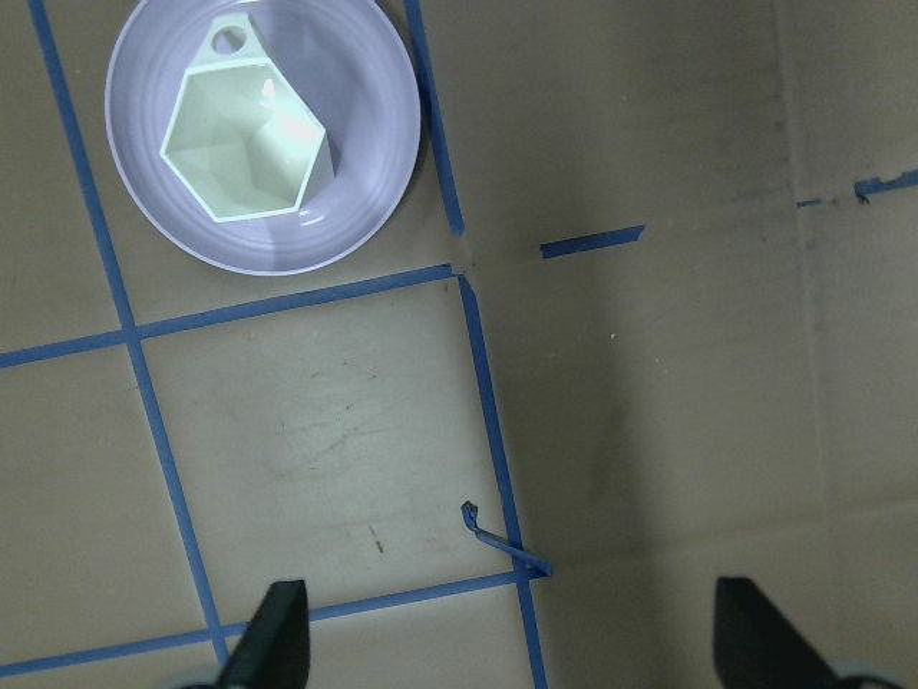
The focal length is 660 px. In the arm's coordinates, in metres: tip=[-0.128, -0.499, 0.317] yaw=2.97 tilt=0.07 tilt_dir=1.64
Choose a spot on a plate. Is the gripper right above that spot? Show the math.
Plate: pixel (339, 53)
Going straight down, the gripper lands at: (472, 348)
Gap right in the picture ≈ -0.085 m
Gap up in the picture ≈ 0.199 m
Picture right, in the arm's axes = (cos(yaw), sin(yaw)) = (cos(2.97), sin(2.97)) = (-0.985, 0.171)
Picture up, in the arm's axes = (-sin(yaw), cos(yaw)) = (-0.171, -0.985)
Move = gap right * picture right + gap up * picture up = -0.085 * (-0.985, 0.171) + 0.199 * (-0.171, -0.985) = (0.050, -0.211) m
Goal = tip + move = (-0.128, -0.499) + (0.050, -0.211) = (-0.078, -0.710) m
Distance to move = sqrt(0.050^2 + (-0.211)^2) = 0.217 m
Lined up (within 0.02 m)? 0.217 >= 0.02, so no
